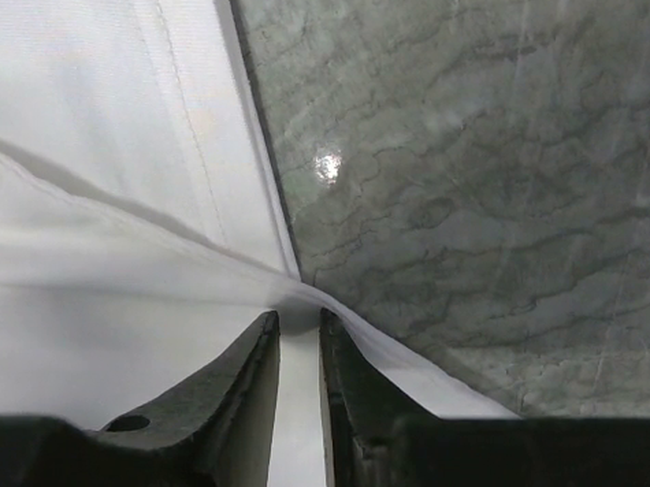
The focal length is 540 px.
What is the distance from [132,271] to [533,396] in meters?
0.115

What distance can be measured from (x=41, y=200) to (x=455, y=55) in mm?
122

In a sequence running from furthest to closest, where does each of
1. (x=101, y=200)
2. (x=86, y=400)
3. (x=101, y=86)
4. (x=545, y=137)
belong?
(x=86, y=400) > (x=101, y=200) > (x=101, y=86) > (x=545, y=137)

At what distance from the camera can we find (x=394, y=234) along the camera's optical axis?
0.420 ft

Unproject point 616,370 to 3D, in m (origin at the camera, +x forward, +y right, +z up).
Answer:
(0.130, 0.071, -0.031)

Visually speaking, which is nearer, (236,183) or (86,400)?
(236,183)

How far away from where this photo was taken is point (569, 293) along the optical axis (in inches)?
4.82

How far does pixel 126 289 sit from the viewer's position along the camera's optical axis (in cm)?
15.7

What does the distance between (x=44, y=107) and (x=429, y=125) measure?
3.89 inches

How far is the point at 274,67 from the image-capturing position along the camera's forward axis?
115 millimetres

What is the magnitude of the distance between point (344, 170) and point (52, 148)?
83 millimetres

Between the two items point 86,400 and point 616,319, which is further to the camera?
point 86,400

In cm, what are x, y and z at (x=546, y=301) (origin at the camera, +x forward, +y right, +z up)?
(12.5, 5.2, -1.4)

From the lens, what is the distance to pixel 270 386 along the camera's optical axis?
4.79 inches

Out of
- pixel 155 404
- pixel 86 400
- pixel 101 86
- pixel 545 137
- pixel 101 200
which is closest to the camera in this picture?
pixel 155 404

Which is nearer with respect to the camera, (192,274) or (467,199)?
(467,199)

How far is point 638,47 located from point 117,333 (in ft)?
0.512

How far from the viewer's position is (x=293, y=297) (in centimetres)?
14.7

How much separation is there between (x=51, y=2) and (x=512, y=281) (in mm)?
123

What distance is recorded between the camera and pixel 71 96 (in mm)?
135

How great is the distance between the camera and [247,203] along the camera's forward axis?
0.136 m

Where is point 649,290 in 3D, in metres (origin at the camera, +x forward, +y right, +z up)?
(0.116, 0.070, -0.010)

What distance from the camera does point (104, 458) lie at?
0.039 meters
